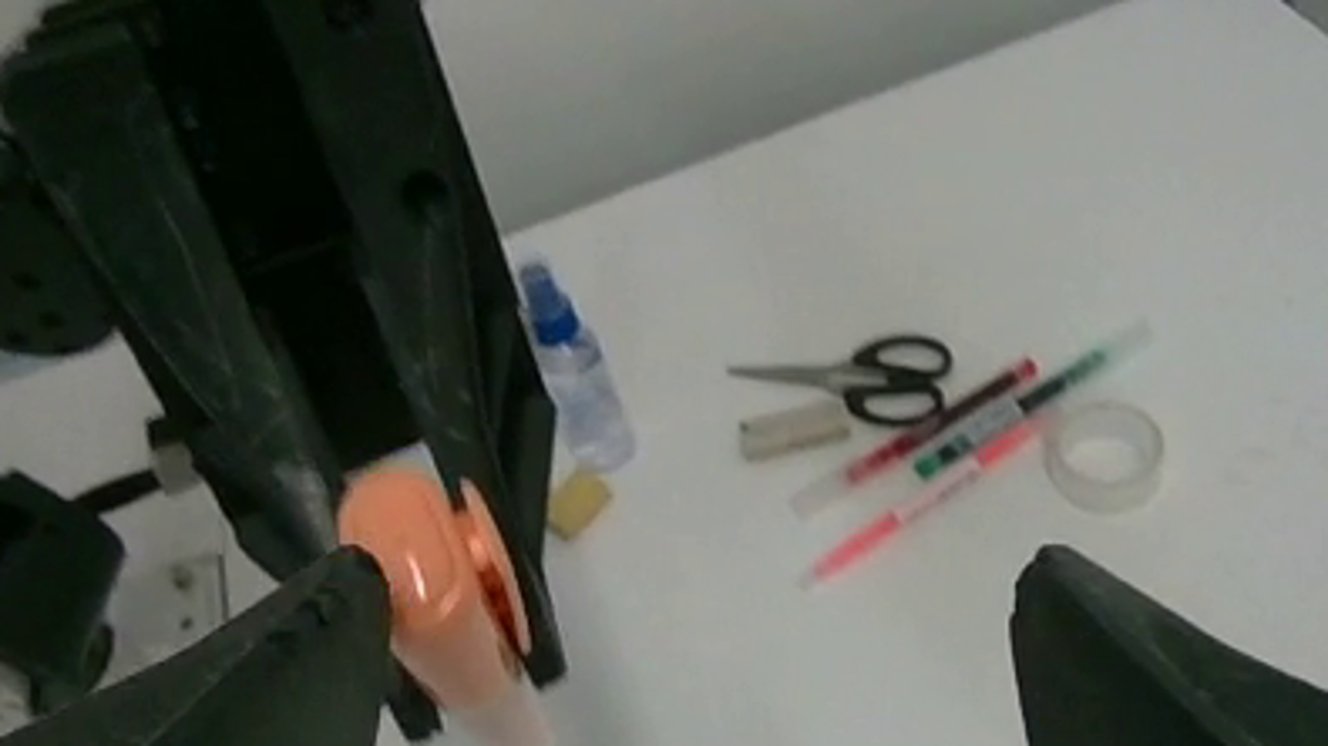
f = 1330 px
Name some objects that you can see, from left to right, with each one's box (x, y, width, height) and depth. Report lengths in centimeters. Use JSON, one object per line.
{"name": "black scissors", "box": [730, 333, 225, 94], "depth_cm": 66.3}
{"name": "white eraser", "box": [740, 400, 111, 60], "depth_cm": 65.4}
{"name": "green pen", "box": [911, 323, 239, 161], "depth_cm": 63.4}
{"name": "clear tape roll", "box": [1046, 403, 121, 111], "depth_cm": 62.1}

